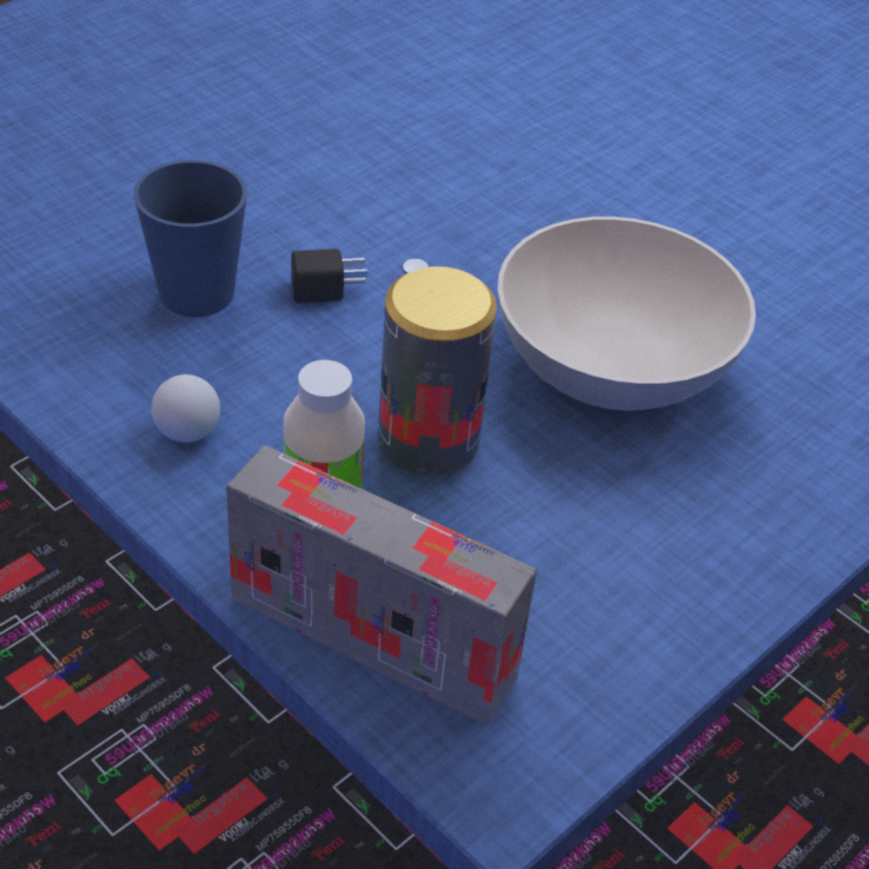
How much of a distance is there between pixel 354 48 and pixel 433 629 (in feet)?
2.247

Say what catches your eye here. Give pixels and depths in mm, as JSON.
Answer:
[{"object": "can", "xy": [434, 369], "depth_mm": 858}, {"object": "cup", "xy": [192, 249], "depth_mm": 967}]

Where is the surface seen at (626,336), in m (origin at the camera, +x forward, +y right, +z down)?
(1.030, 0.135, -0.069)

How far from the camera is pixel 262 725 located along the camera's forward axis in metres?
1.746

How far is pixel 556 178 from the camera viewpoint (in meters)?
1.167

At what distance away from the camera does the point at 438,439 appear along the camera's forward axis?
0.899 meters

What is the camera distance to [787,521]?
0.921 metres

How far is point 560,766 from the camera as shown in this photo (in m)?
0.784

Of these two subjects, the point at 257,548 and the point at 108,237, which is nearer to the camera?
the point at 257,548

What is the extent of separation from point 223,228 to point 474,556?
1.080 feet

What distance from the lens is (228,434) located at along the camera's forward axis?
3.089 ft

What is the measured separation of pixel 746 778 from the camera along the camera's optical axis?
173.9 centimetres

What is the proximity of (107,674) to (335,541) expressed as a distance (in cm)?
110.3

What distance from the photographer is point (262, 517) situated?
0.780 meters

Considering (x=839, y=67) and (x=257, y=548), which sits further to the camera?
(x=839, y=67)

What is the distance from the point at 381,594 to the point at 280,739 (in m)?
1.015

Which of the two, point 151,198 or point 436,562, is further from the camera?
point 151,198

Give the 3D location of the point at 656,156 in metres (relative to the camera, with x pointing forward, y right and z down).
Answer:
(1.198, 0.182, -0.227)
